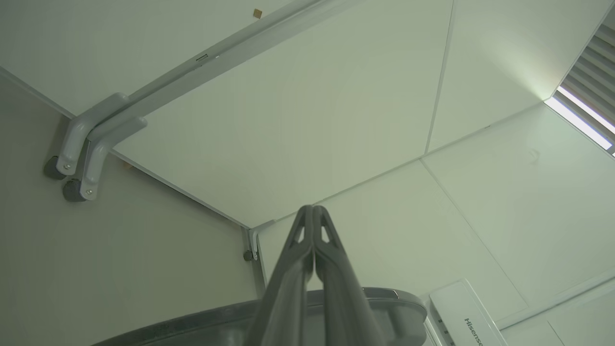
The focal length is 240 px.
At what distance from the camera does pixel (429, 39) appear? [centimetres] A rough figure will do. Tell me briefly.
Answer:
From where the picture was taken, pixel (429, 39) is about 66 centimetres away.
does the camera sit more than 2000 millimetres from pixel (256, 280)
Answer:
No.
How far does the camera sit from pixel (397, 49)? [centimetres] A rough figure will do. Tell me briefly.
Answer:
Pixel (397, 49) appears at a camera distance of 66 centimetres.
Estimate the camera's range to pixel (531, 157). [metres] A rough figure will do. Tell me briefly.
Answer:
The distance between the lens and pixel (531, 157) is 1.01 metres.
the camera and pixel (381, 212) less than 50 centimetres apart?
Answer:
No.
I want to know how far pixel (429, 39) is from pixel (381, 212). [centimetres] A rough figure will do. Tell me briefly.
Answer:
The 3D distance between pixel (429, 39) and pixel (381, 212) comes to 68 centimetres.
